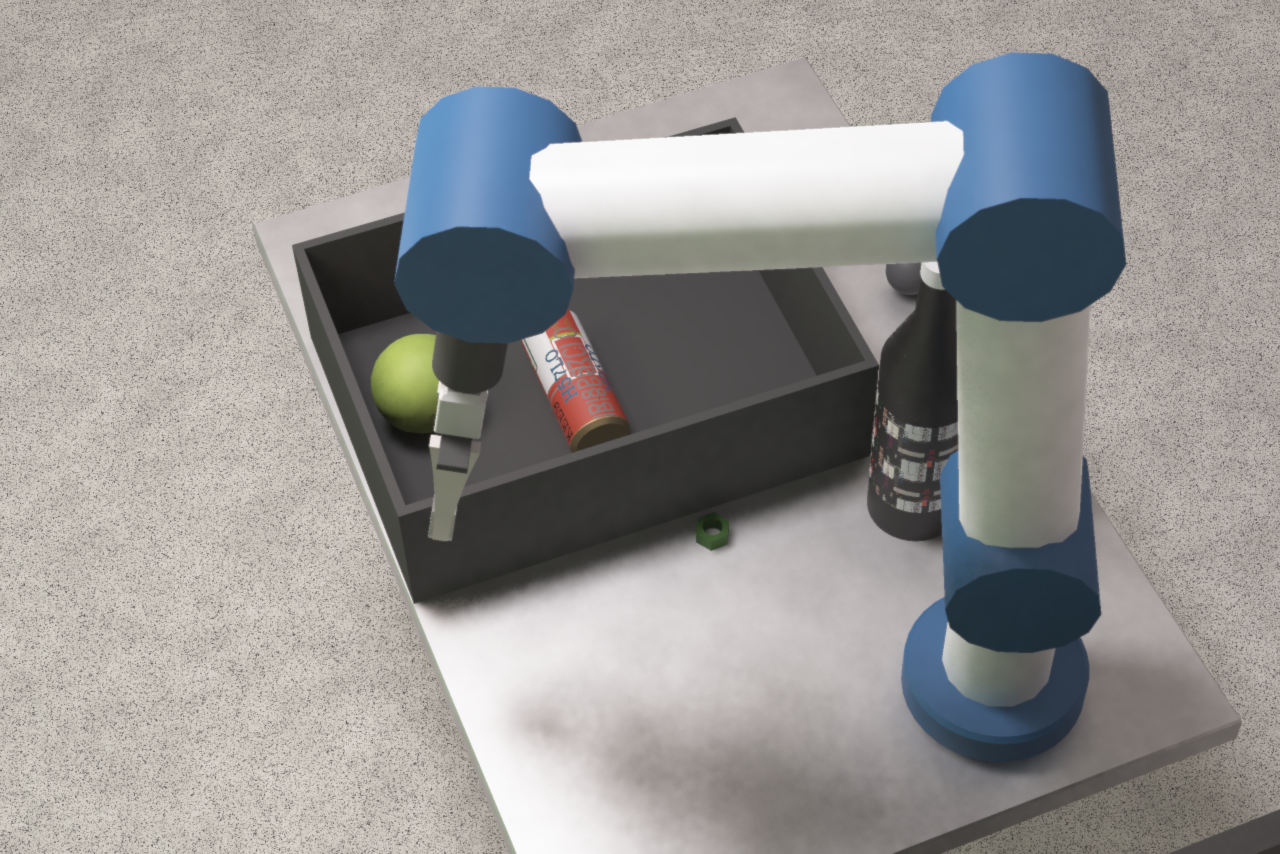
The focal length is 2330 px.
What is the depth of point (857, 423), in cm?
190.3
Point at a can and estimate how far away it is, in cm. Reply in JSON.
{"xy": [576, 385], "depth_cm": 192.9}
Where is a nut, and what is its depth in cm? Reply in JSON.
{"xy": [712, 523], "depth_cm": 190.0}
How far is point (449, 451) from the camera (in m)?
1.555
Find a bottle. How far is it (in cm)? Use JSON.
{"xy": [915, 415], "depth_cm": 176.5}
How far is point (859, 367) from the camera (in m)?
1.851
